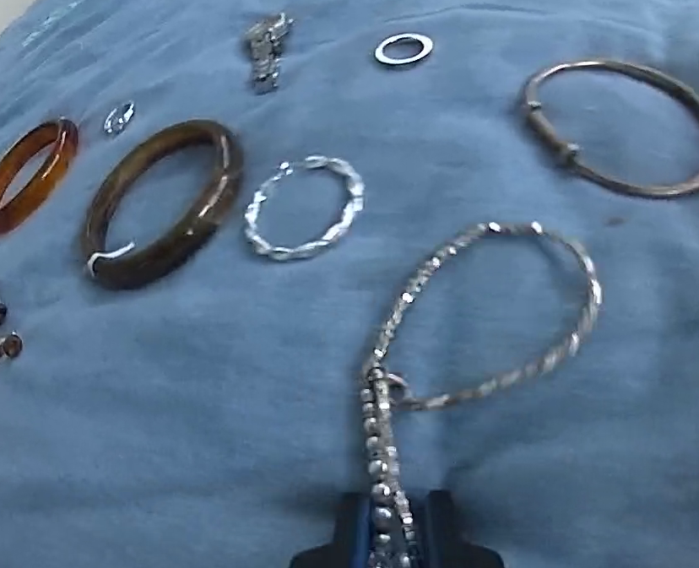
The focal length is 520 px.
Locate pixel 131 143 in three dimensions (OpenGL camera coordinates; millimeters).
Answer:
(-103, 69, -226)

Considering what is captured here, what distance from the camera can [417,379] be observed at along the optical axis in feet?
0.395

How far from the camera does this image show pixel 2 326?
0.195 meters

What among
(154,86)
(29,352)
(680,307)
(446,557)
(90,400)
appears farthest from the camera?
(154,86)

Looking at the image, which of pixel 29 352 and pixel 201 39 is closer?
pixel 29 352

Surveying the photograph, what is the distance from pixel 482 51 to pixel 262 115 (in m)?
0.089

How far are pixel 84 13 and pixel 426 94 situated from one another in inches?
17.33

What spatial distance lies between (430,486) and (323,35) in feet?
0.663

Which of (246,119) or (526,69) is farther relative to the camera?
(246,119)

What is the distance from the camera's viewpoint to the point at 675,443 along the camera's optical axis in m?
0.092

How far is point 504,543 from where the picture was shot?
3.72 inches

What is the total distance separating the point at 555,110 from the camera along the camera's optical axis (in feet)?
0.515

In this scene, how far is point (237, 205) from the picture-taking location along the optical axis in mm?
176

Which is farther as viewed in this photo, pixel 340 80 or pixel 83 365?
pixel 340 80

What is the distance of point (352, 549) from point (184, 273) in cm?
11.1

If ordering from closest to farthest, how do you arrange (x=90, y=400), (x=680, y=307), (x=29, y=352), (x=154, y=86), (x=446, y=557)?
(x=446, y=557) → (x=680, y=307) → (x=90, y=400) → (x=29, y=352) → (x=154, y=86)

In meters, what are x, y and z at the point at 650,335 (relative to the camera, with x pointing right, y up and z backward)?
(0.071, -0.010, -0.107)

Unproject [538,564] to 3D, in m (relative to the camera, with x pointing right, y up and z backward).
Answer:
(0.038, -0.057, -0.090)

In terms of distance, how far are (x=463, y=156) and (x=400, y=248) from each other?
0.038 m

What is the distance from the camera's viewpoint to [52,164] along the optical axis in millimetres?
236

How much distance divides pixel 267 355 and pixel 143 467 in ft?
0.160

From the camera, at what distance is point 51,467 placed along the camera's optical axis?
0.146 metres

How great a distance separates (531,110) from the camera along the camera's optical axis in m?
0.157
